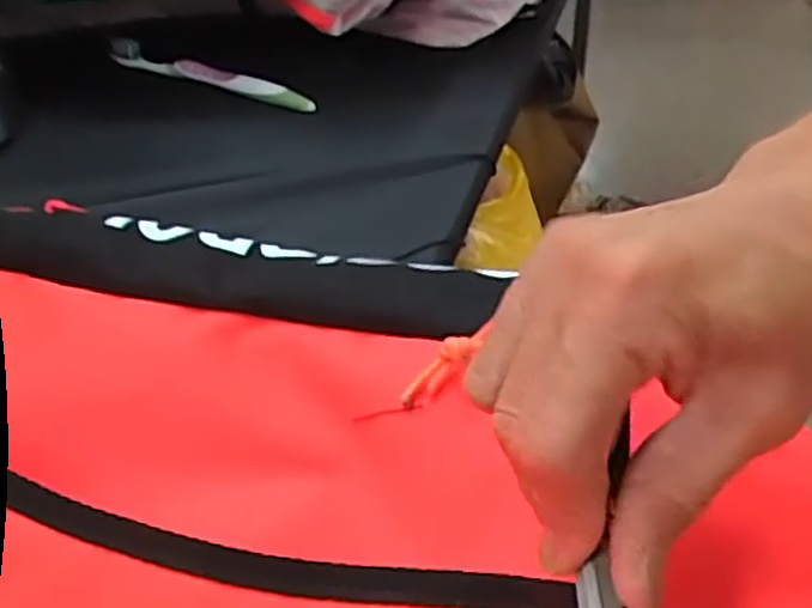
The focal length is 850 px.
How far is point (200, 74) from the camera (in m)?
0.596
